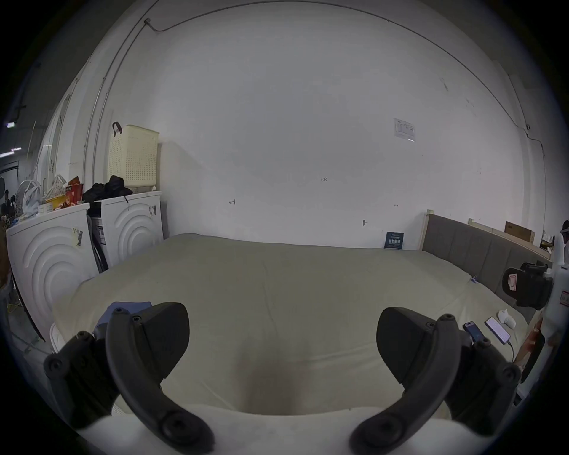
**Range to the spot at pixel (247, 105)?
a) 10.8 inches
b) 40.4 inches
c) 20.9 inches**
b

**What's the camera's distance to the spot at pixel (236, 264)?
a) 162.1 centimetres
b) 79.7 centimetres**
b

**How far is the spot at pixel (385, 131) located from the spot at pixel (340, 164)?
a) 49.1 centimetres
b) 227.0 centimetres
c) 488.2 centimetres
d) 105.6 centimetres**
a

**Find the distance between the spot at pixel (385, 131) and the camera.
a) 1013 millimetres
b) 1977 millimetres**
a

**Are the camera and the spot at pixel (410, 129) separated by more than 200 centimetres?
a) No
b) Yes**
a

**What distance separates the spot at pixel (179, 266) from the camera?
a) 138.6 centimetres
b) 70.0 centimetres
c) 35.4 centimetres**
b

